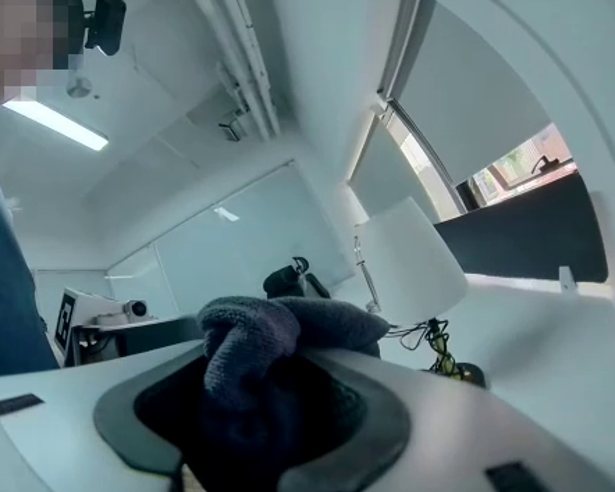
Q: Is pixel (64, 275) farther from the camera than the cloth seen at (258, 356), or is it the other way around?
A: That would be pixel (64, 275).
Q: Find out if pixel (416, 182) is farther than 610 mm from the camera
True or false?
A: True
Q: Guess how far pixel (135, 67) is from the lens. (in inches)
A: I'd say 46.8 in.
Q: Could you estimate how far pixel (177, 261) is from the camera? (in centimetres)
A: Looks like 277.7 cm.
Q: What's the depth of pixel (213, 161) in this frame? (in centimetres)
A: Roughly 284.2 cm from the viewpoint.
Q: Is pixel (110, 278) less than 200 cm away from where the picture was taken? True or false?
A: False
